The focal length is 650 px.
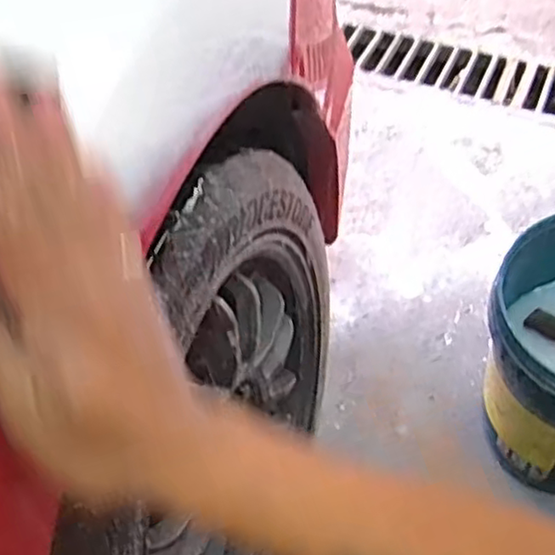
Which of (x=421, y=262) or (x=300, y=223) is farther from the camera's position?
(x=421, y=262)

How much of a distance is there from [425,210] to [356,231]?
0.505 ft

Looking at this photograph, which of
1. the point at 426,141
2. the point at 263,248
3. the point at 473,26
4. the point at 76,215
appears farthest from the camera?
the point at 473,26

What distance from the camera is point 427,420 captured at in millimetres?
1001

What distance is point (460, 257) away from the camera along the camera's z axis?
1.24 metres

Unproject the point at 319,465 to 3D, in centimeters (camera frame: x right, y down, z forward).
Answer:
(2.0, 9.0, 30.4)

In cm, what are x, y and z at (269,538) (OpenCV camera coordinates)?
(-0.5, 12.3, 29.6)

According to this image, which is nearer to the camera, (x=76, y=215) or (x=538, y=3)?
(x=76, y=215)

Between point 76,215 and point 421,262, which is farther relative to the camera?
point 421,262

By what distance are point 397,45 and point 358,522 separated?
166.9cm

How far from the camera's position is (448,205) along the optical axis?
133.4 cm

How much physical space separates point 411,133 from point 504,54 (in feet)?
1.38

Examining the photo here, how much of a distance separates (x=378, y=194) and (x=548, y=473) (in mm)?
698

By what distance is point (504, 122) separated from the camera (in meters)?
1.50

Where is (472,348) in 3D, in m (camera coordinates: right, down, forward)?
(0.338, 0.119, 1.090)

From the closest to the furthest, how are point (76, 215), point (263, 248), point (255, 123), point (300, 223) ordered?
1. point (76, 215)
2. point (263, 248)
3. point (300, 223)
4. point (255, 123)

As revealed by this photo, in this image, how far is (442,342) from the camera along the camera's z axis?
1.10 meters

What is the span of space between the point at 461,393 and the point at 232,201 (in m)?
0.62

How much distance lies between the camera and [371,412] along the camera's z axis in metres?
1.03

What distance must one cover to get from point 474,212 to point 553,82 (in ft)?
1.79

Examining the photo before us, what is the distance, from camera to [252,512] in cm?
29.7

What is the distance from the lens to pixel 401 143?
4.808 ft

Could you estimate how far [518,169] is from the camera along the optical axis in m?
1.39
